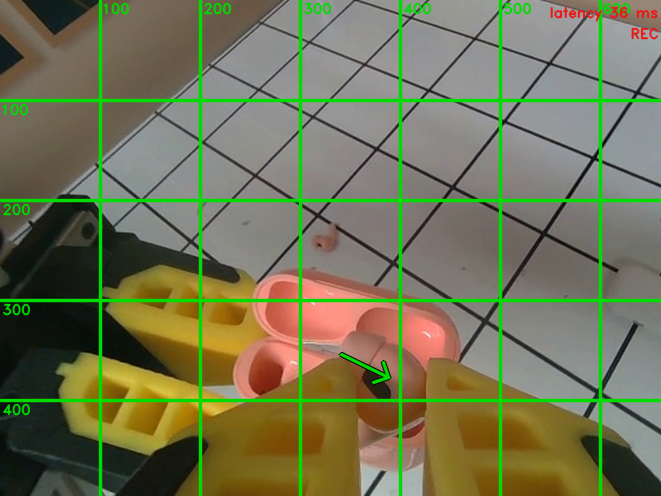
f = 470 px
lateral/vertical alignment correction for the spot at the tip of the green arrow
left by 1 mm, up by 7 mm
